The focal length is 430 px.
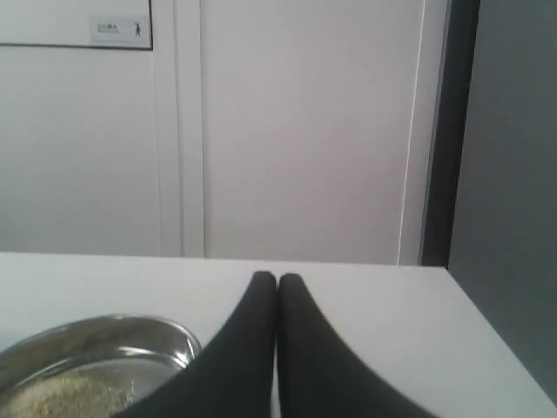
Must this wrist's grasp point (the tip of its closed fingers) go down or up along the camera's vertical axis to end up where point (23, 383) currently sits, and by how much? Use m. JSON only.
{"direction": "down", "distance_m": 0.149}

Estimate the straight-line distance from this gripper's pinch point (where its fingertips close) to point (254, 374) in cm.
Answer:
5.1

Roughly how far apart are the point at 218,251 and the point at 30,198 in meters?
0.536

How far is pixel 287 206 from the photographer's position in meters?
1.107

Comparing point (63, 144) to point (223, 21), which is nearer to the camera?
point (223, 21)

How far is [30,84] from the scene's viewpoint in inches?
44.26

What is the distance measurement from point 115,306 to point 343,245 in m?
0.659

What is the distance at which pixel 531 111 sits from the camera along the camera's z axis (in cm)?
59.5

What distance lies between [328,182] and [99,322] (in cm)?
72.7

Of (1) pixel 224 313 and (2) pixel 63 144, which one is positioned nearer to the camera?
(1) pixel 224 313

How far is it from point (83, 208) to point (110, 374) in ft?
2.713

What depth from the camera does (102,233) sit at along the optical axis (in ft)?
3.866

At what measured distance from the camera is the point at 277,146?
1084mm

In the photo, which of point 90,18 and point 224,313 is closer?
point 224,313

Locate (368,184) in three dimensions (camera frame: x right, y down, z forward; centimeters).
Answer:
(22.7, -1.9, 107.4)

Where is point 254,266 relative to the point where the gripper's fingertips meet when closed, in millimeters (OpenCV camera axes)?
(-38, 91, 590)

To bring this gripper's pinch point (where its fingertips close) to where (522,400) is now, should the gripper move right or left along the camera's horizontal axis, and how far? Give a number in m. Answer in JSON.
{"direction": "right", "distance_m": 0.240}

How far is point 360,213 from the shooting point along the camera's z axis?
1.090m

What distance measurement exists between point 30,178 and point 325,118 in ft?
2.657

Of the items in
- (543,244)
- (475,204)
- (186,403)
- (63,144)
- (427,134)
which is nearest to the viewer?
(186,403)

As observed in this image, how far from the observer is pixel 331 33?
102.3 cm

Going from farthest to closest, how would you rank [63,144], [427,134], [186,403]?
1. [63,144]
2. [427,134]
3. [186,403]

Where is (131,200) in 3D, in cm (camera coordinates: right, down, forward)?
(-39.1, 2.4, 115.1)

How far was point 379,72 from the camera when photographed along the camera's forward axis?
1.026 metres

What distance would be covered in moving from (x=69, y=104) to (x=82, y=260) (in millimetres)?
572

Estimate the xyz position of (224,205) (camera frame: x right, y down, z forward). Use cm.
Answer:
(-13.9, 3.8, 112.4)

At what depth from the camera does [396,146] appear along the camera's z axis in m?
1.050
